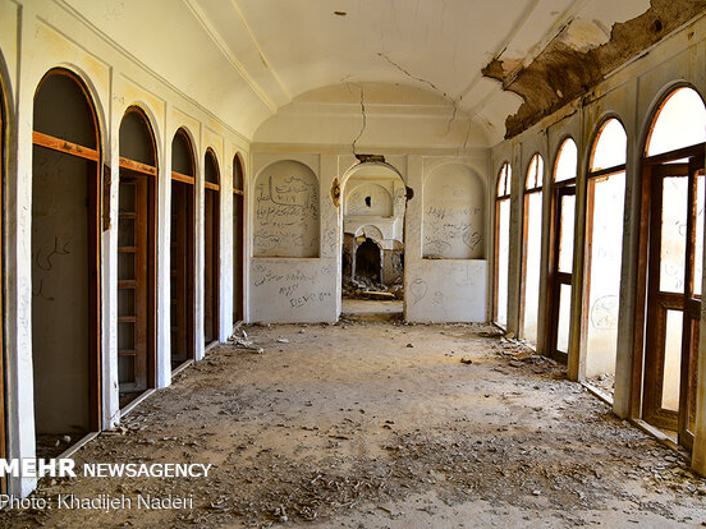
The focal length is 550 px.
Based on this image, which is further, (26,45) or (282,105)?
(282,105)

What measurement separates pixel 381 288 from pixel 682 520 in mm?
13878

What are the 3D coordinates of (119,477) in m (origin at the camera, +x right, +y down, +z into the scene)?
(-1.73, 1.58, 4.14)

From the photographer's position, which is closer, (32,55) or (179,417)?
(32,55)

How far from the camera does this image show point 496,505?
3.69 meters

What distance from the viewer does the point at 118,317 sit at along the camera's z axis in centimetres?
617

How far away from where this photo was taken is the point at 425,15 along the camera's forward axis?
22.0ft

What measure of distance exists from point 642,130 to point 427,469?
3657mm

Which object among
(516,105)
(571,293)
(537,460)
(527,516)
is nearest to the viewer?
(527,516)

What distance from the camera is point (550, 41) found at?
247 inches

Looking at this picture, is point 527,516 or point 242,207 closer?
point 527,516

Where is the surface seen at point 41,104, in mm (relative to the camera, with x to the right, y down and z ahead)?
(-2662, -1373, 4788)

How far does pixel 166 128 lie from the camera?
631 cm

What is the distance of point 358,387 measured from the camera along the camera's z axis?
6.55 meters

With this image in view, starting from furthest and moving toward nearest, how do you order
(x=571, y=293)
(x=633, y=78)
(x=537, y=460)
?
1. (x=571, y=293)
2. (x=633, y=78)
3. (x=537, y=460)

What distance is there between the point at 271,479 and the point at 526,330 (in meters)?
6.32

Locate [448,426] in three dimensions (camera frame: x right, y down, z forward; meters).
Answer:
(0.91, 1.54, 5.23)

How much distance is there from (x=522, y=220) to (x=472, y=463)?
5689 mm

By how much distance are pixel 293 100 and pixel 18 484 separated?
8.41 metres

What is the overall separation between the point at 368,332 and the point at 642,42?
659 cm

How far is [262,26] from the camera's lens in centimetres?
681

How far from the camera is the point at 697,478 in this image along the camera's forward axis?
402 centimetres

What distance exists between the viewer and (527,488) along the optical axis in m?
3.93
